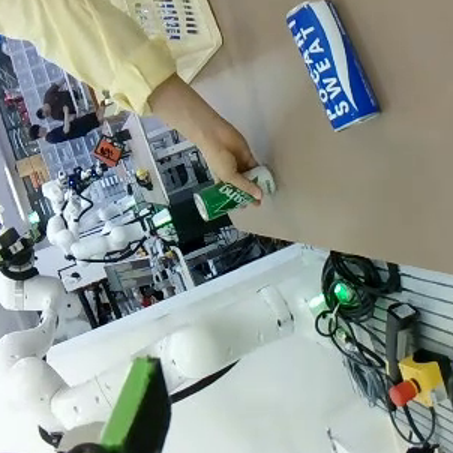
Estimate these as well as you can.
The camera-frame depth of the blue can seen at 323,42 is 51 cm.
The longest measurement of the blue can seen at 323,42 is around 13 cm.
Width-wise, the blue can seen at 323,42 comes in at 5 cm.
